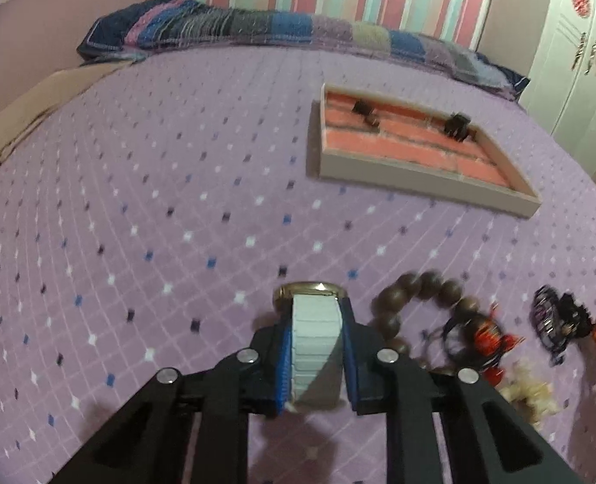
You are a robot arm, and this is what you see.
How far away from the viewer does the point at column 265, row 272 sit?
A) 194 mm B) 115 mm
A
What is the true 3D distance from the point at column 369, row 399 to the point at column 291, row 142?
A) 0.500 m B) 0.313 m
B
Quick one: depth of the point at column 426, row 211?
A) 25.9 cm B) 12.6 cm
A
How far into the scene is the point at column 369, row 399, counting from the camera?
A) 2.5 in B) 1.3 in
A
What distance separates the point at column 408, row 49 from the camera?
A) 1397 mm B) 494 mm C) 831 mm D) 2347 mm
C
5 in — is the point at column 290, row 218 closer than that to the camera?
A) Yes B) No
B
